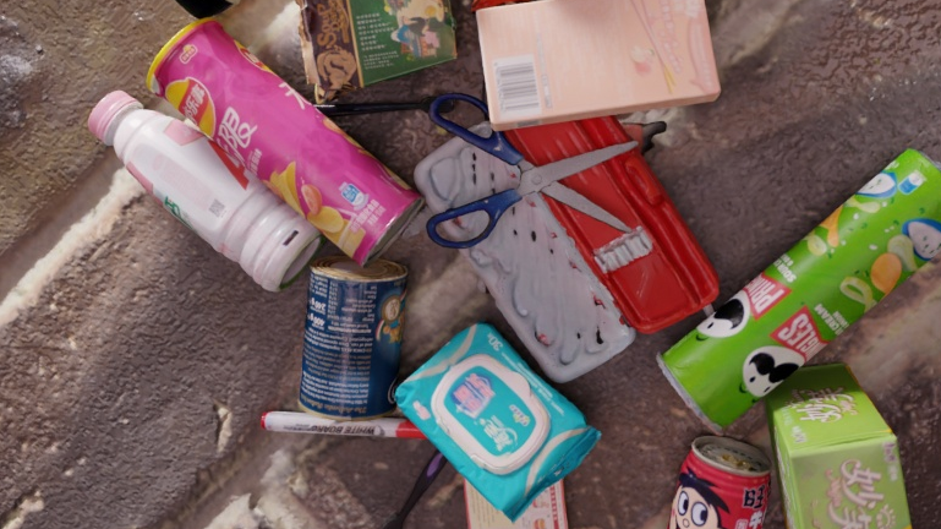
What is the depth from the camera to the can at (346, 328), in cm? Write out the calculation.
Opposite edges: (352, 260), (338, 418)
Real span across the line of sight ≈ 12.0 cm
Apparent span = √((352 − 338)² + (418 − 260)²) = 159 px
Focal length ≈ 1120 px
Distance from the camera = focal length × real span / apparent span = 1120 × 12.0 / 159 = 84.5 cm
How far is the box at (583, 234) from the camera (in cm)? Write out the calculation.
Opposite edges: (451, 140), (582, 376)
Real span across the line of sight ≈ 19.7 cm
Apparent span = √((582 − 451)² + (376 − 140)²) = 270 px
Distance from the camera = focal length × real span / apparent span = 1120 × 19.7 / 270 = 81.7 cm
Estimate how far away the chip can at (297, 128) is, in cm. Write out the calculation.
Opposite edges: (168, 43), (396, 238)
Real span across the line of sight ≈ 22.1 cm
Apparent span = √((396 − 168)² + (238 − 43)²) = 300 px
Distance from the camera = focal length × real span / apparent span = 1120 × 22.1 / 300 = 82.5 cm
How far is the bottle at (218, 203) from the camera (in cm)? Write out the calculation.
Opposite edges: (98, 101), (302, 270)
Real span across the line of sight ≈ 20.3 cm
Apparent span = √((302 − 98)² + (270 − 101)²) = 265 px
Distance from the camera = focal length × real span / apparent span = 1120 × 20.3 / 265 = 85.8 cm
